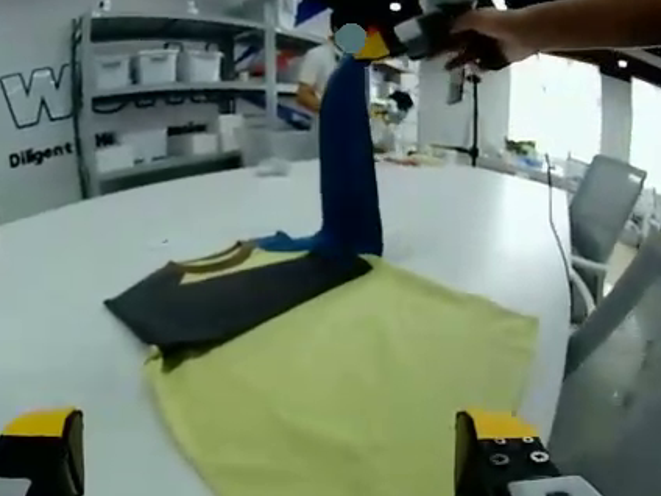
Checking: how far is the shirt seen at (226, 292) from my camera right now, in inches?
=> Around 14.3 in
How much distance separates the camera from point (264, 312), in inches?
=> Around 13.0 in
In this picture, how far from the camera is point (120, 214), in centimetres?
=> Around 67.7 cm
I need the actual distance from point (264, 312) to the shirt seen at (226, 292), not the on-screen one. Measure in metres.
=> Around 0.062 m
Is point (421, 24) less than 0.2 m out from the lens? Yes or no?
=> No
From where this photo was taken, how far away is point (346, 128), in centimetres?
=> Around 41.7 cm
